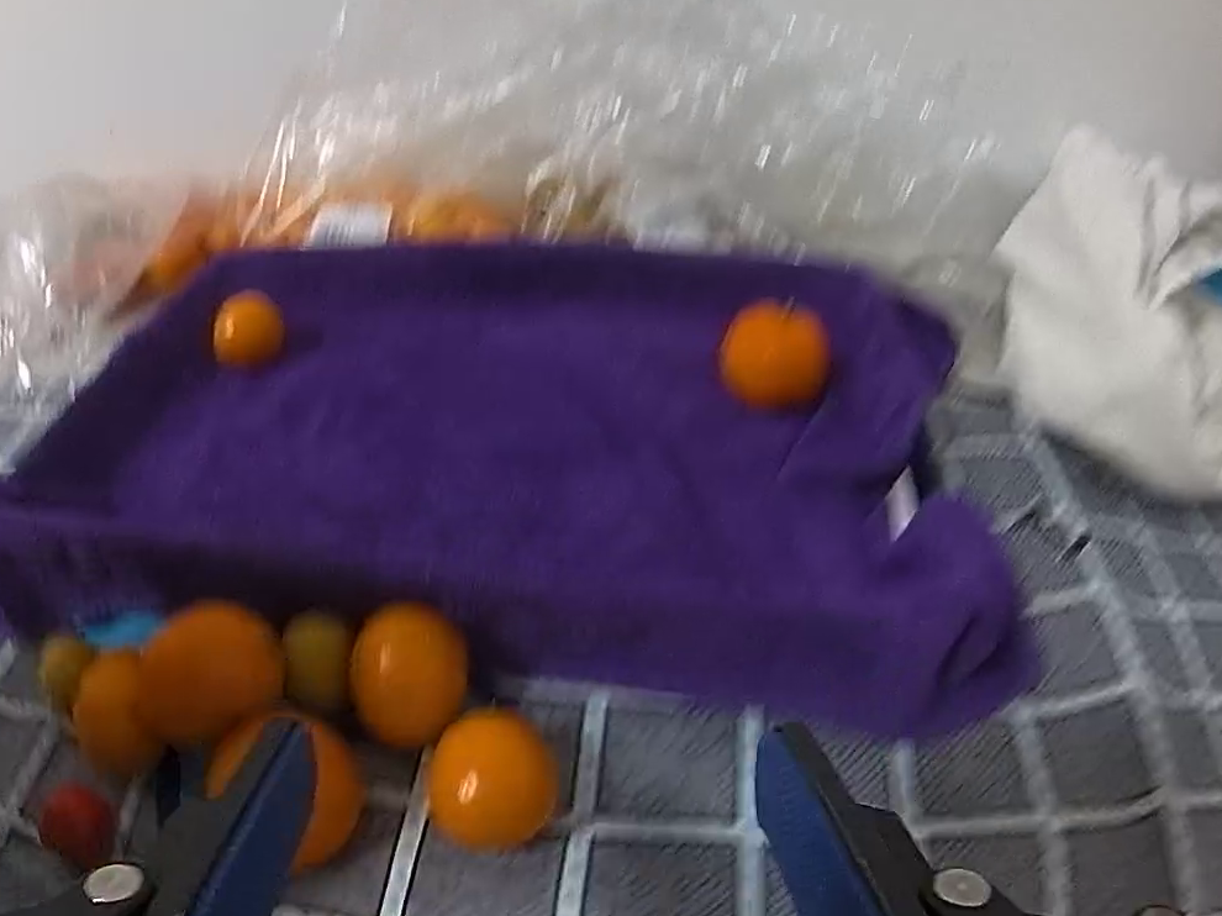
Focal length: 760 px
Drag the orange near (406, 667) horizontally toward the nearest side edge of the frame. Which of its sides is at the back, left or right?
Right
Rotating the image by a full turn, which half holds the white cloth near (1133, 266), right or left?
Right
